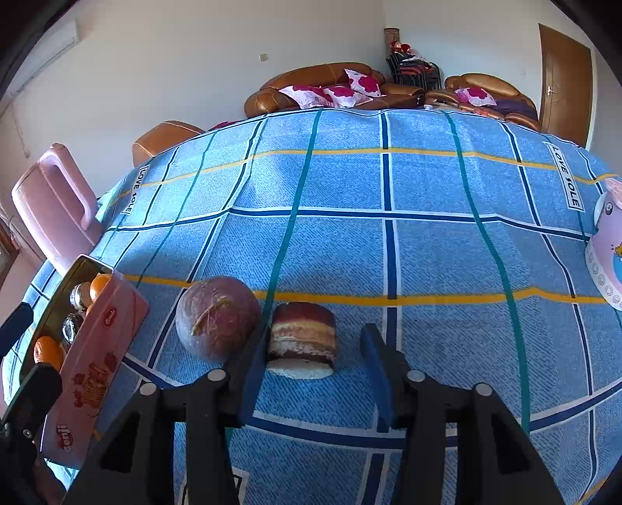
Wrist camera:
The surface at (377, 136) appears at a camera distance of 0.210 m.
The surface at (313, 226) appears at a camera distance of 0.185 m.
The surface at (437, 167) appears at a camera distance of 0.190 m.
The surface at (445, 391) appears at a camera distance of 0.065 m.
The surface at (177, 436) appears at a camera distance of 0.097 m.
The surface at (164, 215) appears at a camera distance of 0.260 m.
